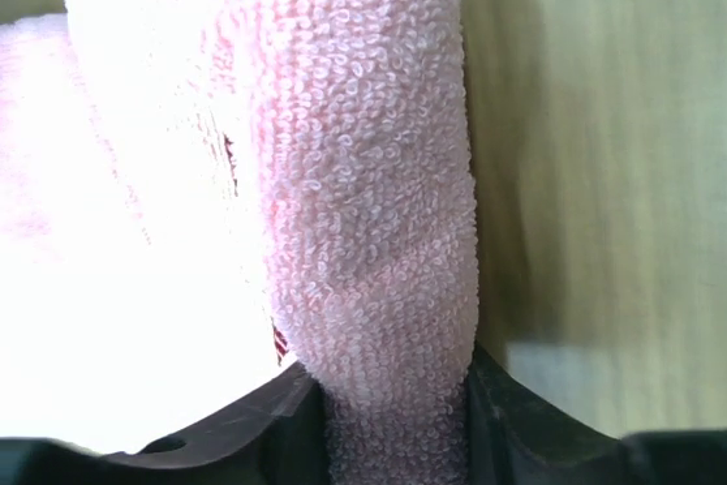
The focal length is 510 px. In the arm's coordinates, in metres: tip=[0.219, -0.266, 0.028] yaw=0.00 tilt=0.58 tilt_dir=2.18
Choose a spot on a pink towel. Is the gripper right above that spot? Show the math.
Pink towel: at (340, 63)
Spot straight below the gripper: (416, 326)
Offset right in the image: about 0.004 m
Offset up in the image: about 0.076 m
Image right, in the arm's axes = (cos(yaw), sin(yaw)) = (cos(0.00), sin(0.00)) = (1.000, 0.000)
Image up, in the arm's axes = (-sin(yaw), cos(yaw)) = (0.000, 1.000)
Move = offset right * image right + offset up * image up = 0.004 * (1.000, 0.000) + 0.076 * (0.000, 1.000) = (0.004, 0.076) m
New position = tip + move = (0.219, -0.266) + (0.004, 0.076) = (0.223, -0.190) m
Distance to move = sqrt(0.004^2 + 0.076^2) = 0.076 m
Lined up (within 0.02 m)? 0.076 >= 0.02, so no
